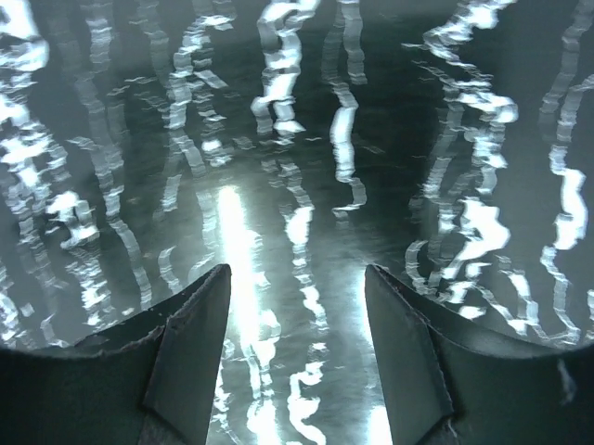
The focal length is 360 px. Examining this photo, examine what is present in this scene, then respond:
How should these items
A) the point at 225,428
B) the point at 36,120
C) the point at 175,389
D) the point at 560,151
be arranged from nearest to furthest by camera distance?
the point at 175,389
the point at 560,151
the point at 36,120
the point at 225,428

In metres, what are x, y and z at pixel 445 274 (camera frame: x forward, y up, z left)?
(0.254, -0.034, -0.102)

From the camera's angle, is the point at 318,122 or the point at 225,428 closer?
the point at 318,122

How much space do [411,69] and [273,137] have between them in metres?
0.098

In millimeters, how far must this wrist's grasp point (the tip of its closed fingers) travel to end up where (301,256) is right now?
119

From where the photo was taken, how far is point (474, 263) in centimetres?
24.9

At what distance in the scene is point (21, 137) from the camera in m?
0.281

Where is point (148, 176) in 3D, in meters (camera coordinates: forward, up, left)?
(0.272, 0.037, 0.115)

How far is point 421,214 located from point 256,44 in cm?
15.7

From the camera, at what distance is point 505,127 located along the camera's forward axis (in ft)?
0.735

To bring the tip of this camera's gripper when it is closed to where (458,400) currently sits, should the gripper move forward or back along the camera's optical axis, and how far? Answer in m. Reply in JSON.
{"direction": "back", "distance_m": 0.086}

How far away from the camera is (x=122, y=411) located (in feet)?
0.201

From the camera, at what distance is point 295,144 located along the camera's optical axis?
24.8cm

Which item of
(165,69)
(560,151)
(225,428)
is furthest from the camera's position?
(225,428)

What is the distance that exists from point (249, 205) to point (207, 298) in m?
0.157

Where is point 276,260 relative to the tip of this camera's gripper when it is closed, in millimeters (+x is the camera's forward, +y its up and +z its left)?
(124, -7, 17)

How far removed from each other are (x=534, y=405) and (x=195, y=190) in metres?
0.251

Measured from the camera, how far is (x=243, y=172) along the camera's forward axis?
0.259 m

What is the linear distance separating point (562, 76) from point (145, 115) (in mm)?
271

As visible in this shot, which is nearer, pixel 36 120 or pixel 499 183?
pixel 499 183

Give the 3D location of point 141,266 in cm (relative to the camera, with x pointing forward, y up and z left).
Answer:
(29.4, -3.3, 12.9)

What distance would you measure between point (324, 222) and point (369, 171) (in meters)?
0.047

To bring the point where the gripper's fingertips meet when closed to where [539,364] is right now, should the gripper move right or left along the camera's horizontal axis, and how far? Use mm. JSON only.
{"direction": "right", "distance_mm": 30}

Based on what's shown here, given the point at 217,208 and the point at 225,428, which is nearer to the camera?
the point at 217,208

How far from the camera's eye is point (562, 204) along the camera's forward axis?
0.755 feet

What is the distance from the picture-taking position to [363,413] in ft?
0.972

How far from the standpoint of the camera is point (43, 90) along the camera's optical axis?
0.877 feet
